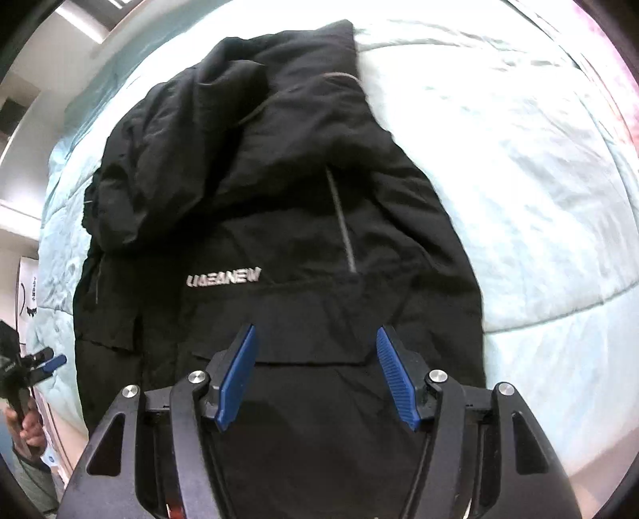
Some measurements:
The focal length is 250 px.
Relative to the camera, the surface at (512, 148) sits at a depth of 15.1 cm.
When the surface at (185, 252) and the surface at (427, 299) are compared by camera distance, the farther is the surface at (185, 252).
The camera's distance to the surface at (376, 427) comes out to 14.6 cm.
Of the pair the surface at (315, 200) and the surface at (234, 406), the one farther out is the surface at (315, 200).
Relative to the camera, the surface at (336, 306) sits at a depth of 17.4 cm.
